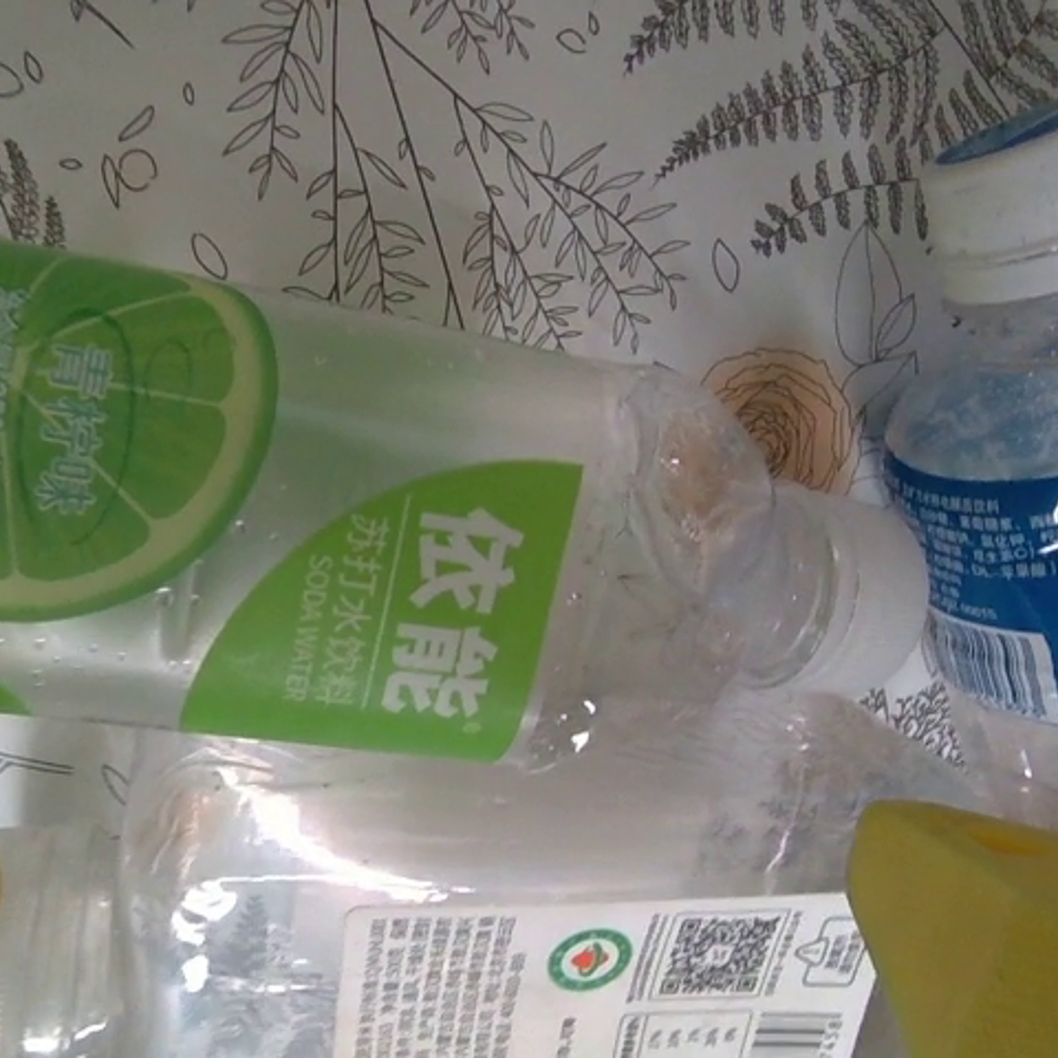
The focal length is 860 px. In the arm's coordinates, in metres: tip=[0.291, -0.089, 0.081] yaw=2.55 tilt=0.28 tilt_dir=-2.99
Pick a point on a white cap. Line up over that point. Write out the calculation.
White cap: pixel (1019, 217)
Going straight down, the gripper lands at: (391, 764)
Gap right in the image ≈ 0.092 m
Gap up in the image ≈ 0.068 m
Image right, in the arm's axes = (cos(yaw), sin(yaw)) = (cos(2.55), sin(2.55)) = (-0.830, 0.558)
Image up, in the arm's axes = (-sin(yaw), cos(yaw)) = (-0.558, -0.830)
Move = gap right * image right + gap up * image up = 0.092 * (-0.830, 0.558) + 0.068 * (-0.558, -0.830) = (-0.114, -0.005) m
Target = tip + move = (0.291, -0.089) + (-0.114, -0.005) = (0.177, -0.094) m
Length of the move = sqrt((-0.114)^2 + (-0.005)^2) = 0.114 m
Lined up before the move (within 0.02 m)? 0.114 >= 0.02, so no
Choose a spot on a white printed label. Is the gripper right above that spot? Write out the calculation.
White printed label: pixel (530, 937)
Going straight down, the gripper lands at: (391, 764)
Gap right in the image ≈ 0.019 m
Gap up in the image ≈ -0.030 m
Image right, in the arm's axes = (cos(yaw), sin(yaw)) = (cos(2.55), sin(2.55)) = (-0.830, 0.558)
Image up, in the arm's axes = (-sin(yaw), cos(yaw)) = (-0.558, -0.830)
Move = gap right * image right + gap up * image up = 0.019 * (-0.830, 0.558) + (-0.030) * (-0.558, -0.830) = (0.001, 0.036) m
Target = tip + move = (0.291, -0.089) + (0.001, 0.036) = (0.292, -0.053) m
Length of the move = sqrt(0.001^2 + 0.036^2) = 0.036 m
Lined up (within 0.02 m)? 0.036 >= 0.02, so no
